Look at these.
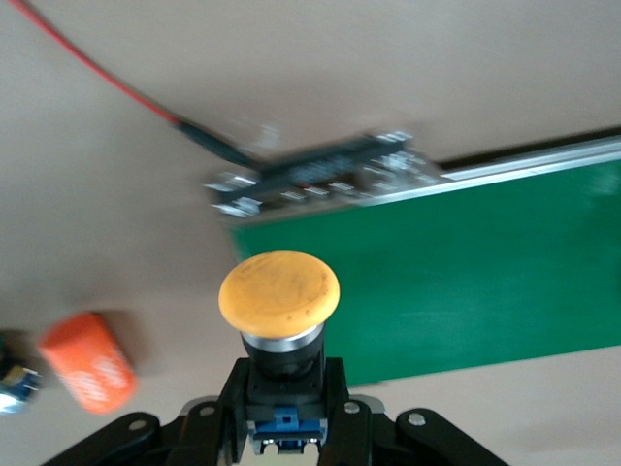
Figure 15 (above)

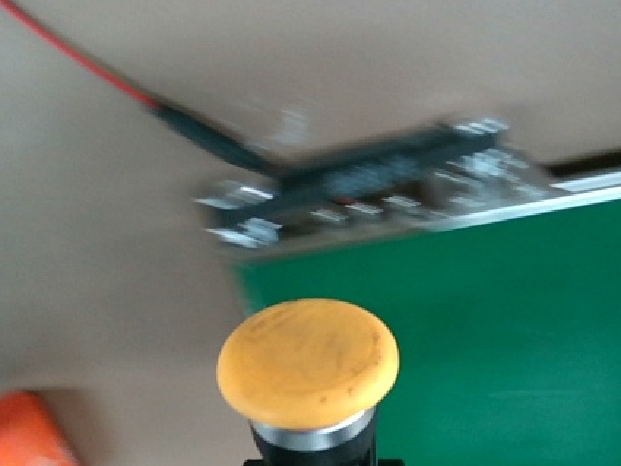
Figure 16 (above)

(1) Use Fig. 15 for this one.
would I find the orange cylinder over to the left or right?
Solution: left
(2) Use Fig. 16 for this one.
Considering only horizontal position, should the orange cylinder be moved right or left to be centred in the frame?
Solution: right
